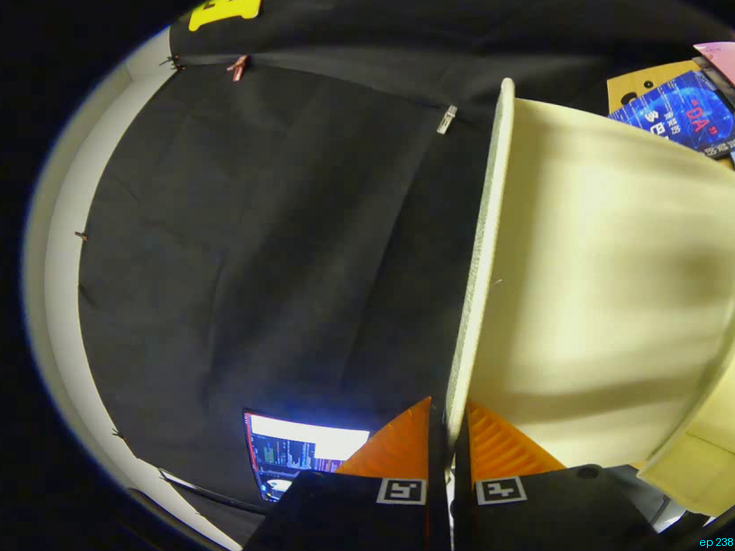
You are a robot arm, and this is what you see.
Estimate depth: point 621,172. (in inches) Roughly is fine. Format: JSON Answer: {"value_in": 4}
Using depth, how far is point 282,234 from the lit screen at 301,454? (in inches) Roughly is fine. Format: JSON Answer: {"value_in": 26}
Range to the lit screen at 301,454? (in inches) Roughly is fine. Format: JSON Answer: {"value_in": 25}
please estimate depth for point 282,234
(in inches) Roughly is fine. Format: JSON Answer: {"value_in": 27}
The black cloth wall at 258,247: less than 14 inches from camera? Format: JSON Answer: {"value": false}
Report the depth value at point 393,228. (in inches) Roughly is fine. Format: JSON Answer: {"value_in": 28}
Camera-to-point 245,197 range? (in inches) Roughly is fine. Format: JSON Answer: {"value_in": 27}
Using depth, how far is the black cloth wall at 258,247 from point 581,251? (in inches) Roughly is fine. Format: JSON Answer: {"value_in": 27}
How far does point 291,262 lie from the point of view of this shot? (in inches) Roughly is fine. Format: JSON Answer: {"value_in": 28}
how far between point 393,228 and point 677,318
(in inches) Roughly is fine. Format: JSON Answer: {"value_in": 25}
